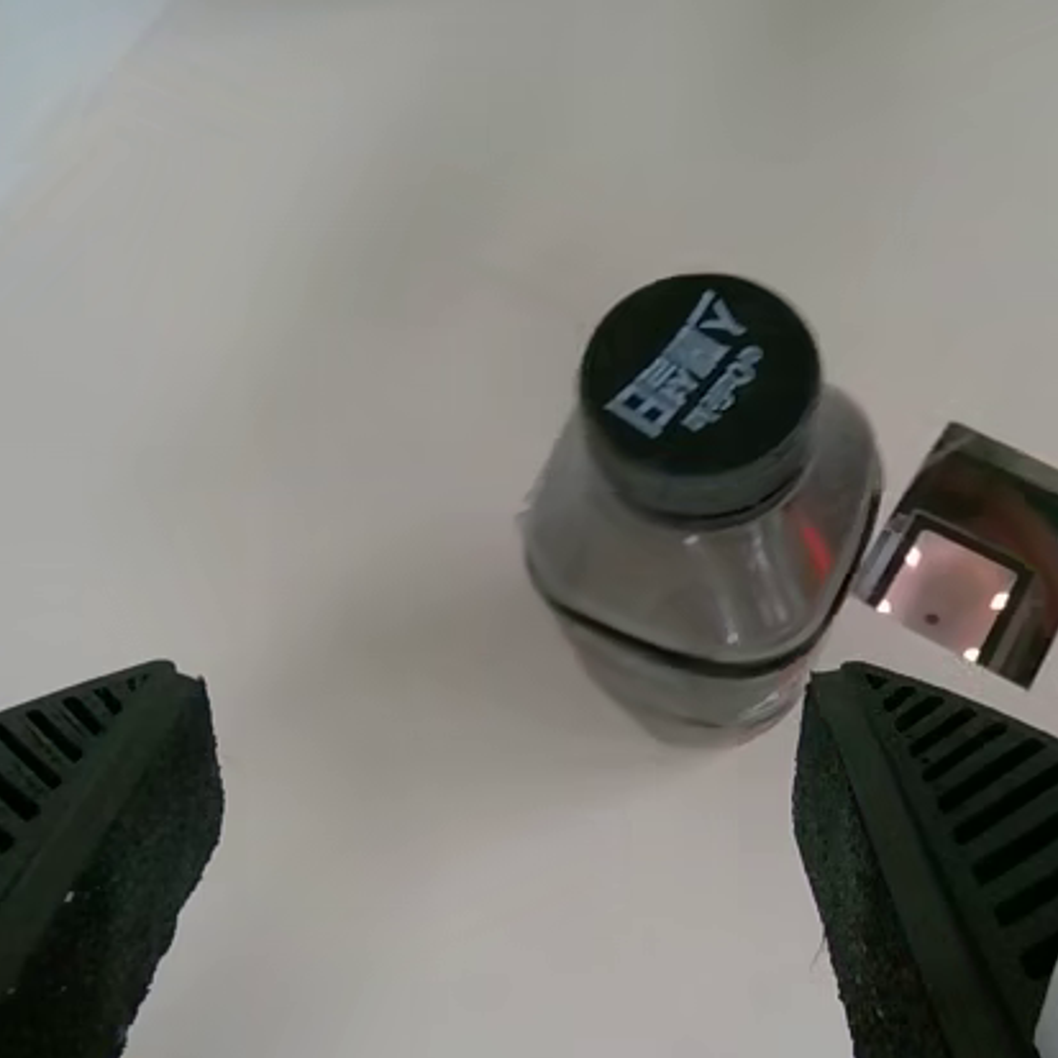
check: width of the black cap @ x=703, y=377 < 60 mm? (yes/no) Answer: Yes
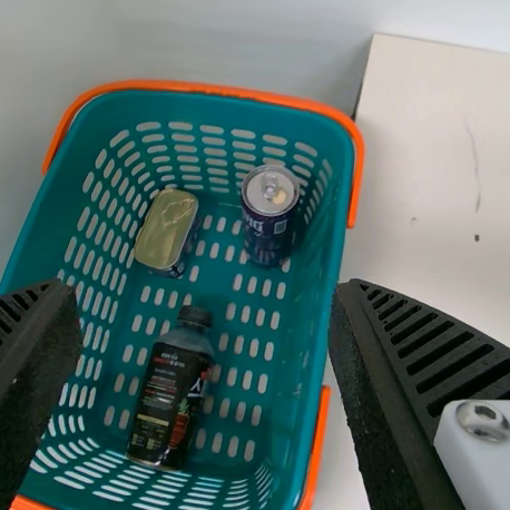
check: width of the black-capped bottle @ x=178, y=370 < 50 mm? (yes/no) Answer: No
